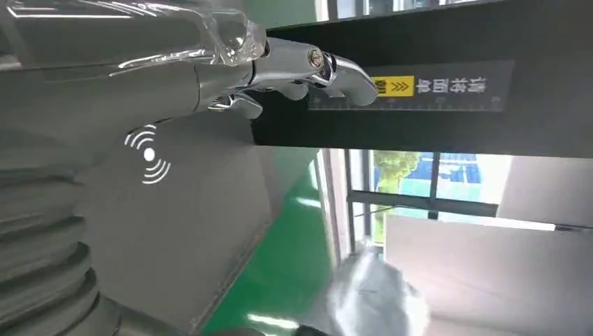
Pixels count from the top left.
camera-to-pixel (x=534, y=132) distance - 10.3 in
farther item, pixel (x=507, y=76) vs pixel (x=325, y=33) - pixel (x=325, y=33)
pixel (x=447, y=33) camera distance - 10.2 in
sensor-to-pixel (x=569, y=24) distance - 8.8 in
